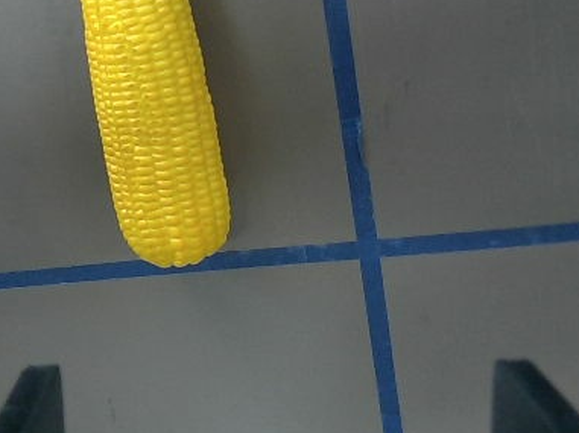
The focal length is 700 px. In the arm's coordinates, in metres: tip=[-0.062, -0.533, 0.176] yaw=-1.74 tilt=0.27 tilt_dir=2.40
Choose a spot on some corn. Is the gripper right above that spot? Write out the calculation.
Corn: at (154, 105)
Spot straight below the gripper: (298, 128)
Error right in the image: about -0.058 m
Error up in the image: about 0.023 m
Image right, in the arm's axes = (cos(yaw), sin(yaw)) = (cos(-1.74), sin(-1.74)) = (-0.168, -0.986)
Image up, in the arm's axes = (-sin(yaw), cos(yaw)) = (0.986, -0.168)
Move = error right * image right + error up * image up = -0.058 * (-0.168, -0.986) + 0.023 * (0.986, -0.168) = (0.032, 0.053) m
Goal = tip + move = (-0.062, -0.533) + (0.032, 0.053) = (-0.030, -0.480) m
Distance to move = sqrt(0.032^2 + 0.053^2) = 0.062 m
Lined up (within 0.02 m)? 0.062 >= 0.02, so no
